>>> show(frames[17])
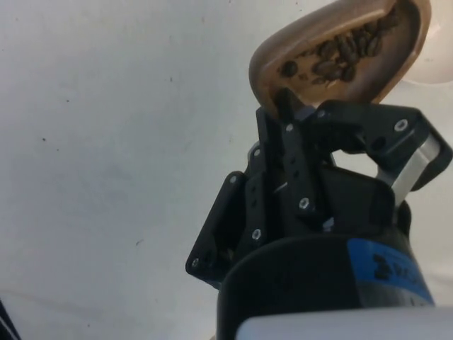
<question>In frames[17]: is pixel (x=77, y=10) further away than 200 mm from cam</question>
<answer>Yes.</answer>
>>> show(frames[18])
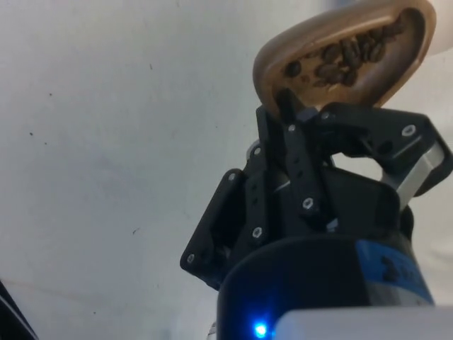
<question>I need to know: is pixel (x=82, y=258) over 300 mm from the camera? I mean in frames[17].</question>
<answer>Yes.</answer>
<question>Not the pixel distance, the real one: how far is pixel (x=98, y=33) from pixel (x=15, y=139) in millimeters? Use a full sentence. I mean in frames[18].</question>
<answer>The vector from pixel (x=98, y=33) to pixel (x=15, y=139) has a length of 172 mm.</answer>
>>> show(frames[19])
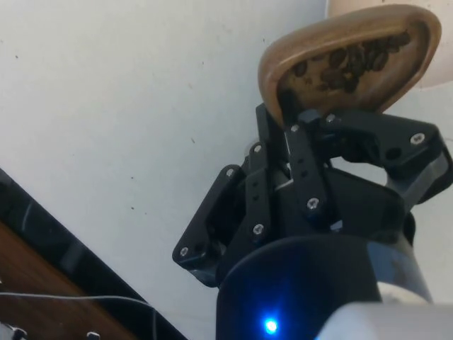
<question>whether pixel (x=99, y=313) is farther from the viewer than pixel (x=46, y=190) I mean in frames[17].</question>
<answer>Yes.</answer>
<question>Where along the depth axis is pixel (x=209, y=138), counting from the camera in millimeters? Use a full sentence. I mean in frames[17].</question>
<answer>In camera coordinates, pixel (x=209, y=138) has a depth of 500 mm.</answer>
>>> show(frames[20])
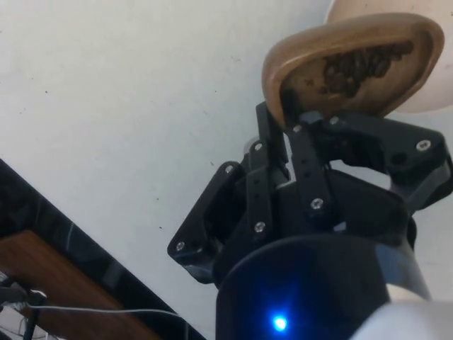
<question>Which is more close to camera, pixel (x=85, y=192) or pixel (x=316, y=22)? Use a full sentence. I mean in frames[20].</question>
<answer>Of pixel (x=85, y=192) and pixel (x=316, y=22), the lower depth value goes to pixel (x=316, y=22).</answer>
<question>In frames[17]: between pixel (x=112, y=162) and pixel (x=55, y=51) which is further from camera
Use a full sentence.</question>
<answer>Checking pixel (x=112, y=162) against pixel (x=55, y=51), the farther from the camera turns out to be pixel (x=112, y=162).</answer>
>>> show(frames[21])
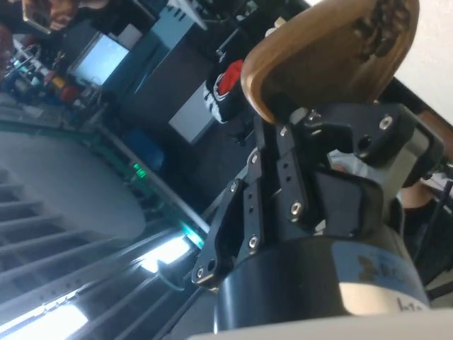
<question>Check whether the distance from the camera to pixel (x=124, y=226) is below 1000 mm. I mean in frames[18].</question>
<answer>Yes.</answer>
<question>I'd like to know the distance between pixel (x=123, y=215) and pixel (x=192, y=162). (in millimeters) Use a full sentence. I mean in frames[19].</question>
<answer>Measured point to point, pixel (x=123, y=215) and pixel (x=192, y=162) are 167 mm apart.</answer>
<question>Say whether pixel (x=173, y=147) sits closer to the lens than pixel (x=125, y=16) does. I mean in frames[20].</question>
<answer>No.</answer>
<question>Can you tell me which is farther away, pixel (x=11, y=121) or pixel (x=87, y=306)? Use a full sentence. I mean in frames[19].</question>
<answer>Between pixel (x=87, y=306) and pixel (x=11, y=121), the one that lies farther from the camera is pixel (x=87, y=306).</answer>
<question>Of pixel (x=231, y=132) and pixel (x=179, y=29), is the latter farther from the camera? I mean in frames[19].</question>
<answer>No.</answer>
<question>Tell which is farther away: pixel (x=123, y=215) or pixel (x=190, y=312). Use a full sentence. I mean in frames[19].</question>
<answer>Between pixel (x=123, y=215) and pixel (x=190, y=312), the more distant from the lens is pixel (x=190, y=312).</answer>
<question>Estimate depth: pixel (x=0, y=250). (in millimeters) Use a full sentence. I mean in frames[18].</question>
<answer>The estimated depth of pixel (x=0, y=250) from the camera is 625 mm.</answer>
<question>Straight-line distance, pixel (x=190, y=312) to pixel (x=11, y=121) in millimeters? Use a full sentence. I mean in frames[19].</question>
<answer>Measured in 3D, the distance from pixel (x=190, y=312) to pixel (x=11, y=121) is 436 mm.</answer>
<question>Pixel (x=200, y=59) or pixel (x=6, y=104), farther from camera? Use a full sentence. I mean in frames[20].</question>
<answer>Between pixel (x=200, y=59) and pixel (x=6, y=104), the one lying at greater depth is pixel (x=6, y=104).</answer>
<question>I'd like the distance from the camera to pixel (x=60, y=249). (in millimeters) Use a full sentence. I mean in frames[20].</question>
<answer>The z-distance from the camera to pixel (x=60, y=249) is 846 mm.</answer>
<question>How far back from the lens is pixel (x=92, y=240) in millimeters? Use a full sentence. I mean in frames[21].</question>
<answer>The depth of pixel (x=92, y=240) is 3589 mm.</answer>
